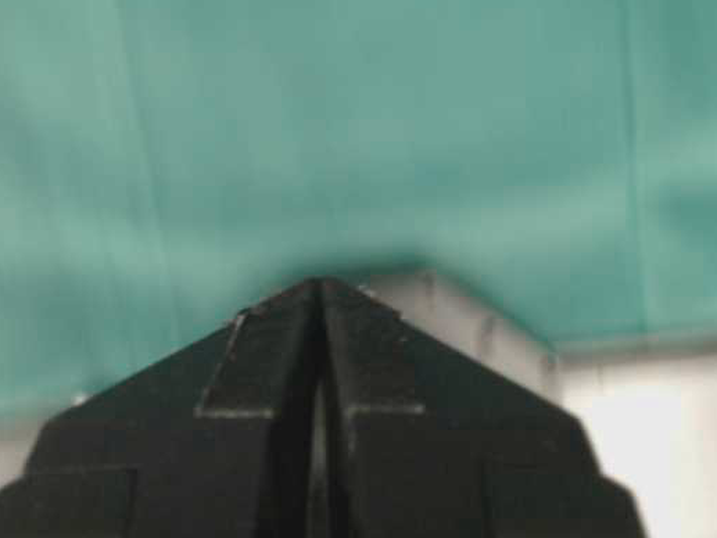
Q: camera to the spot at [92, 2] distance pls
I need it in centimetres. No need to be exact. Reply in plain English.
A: Its depth is about 43cm.
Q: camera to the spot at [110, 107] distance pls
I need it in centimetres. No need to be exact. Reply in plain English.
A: Its depth is about 44cm.
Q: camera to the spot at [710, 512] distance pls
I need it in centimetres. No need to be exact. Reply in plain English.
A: Its depth is about 50cm.
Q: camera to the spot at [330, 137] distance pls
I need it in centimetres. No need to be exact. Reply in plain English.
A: Its depth is about 44cm.
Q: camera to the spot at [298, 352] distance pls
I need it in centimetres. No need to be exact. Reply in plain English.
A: Its depth is about 13cm.
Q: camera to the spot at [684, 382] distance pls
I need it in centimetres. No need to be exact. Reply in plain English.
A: Its depth is about 48cm.
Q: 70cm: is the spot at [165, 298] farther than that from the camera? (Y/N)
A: N.
